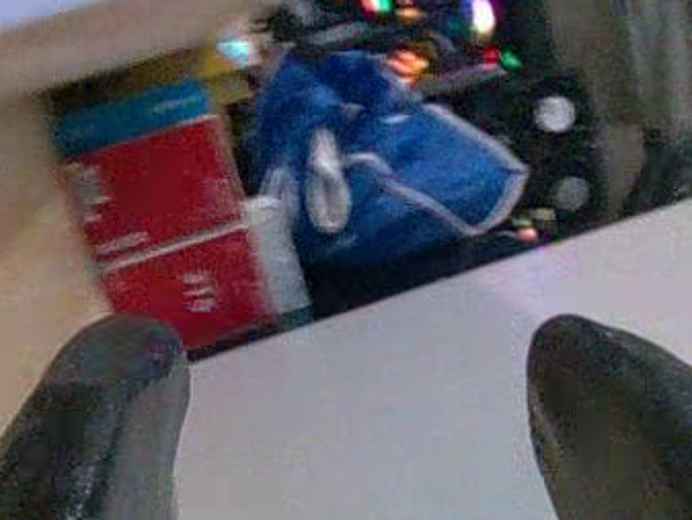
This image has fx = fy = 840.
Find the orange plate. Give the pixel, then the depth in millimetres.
no orange plate in this image
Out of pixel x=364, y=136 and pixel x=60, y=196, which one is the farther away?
pixel x=364, y=136
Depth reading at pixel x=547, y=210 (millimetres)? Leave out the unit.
1109
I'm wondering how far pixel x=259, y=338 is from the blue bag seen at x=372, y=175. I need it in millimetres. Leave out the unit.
201
